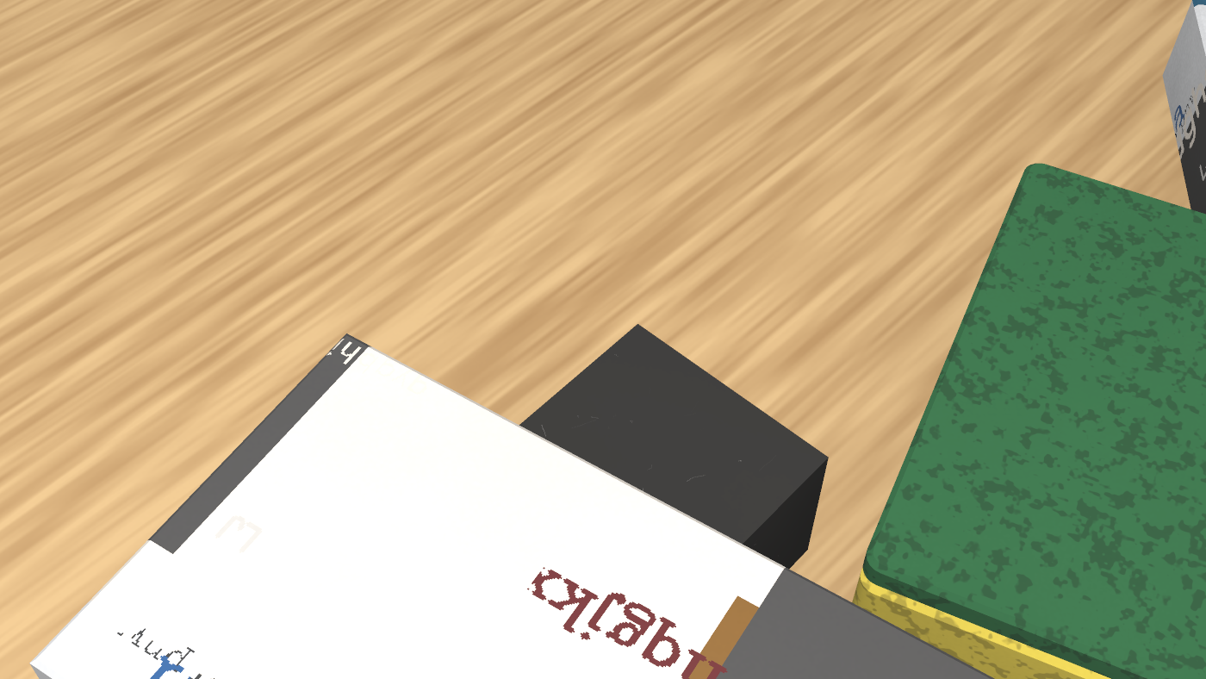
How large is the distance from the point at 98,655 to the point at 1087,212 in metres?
0.204

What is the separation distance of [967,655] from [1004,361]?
2.16 inches

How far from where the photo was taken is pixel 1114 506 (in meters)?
0.256

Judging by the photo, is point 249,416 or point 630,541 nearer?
point 630,541

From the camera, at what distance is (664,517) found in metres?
0.210

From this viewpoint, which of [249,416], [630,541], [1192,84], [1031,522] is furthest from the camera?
[1192,84]

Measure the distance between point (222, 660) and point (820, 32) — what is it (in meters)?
0.253

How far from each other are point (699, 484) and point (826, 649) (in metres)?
0.069

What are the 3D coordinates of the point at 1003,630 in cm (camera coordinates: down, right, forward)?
(4.7, 6.5, 24.5)

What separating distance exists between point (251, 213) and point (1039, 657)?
7.89 inches

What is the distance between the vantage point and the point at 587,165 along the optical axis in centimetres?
35.8

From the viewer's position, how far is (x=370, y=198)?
0.351 metres

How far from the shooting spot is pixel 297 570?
0.204 metres

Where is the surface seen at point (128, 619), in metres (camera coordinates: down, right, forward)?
(0.037, -0.063, 0.199)

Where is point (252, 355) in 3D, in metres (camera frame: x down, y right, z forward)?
(0.003, -0.075, 0.321)

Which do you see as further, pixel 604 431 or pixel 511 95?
pixel 511 95

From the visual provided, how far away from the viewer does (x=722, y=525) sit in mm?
259

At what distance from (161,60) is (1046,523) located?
247 millimetres

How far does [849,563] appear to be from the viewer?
0.291m

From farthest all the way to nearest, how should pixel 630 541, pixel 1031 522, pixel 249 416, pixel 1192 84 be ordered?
pixel 1192 84 → pixel 249 416 → pixel 1031 522 → pixel 630 541

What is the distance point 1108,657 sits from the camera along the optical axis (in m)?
0.238

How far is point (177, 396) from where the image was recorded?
1.030 ft
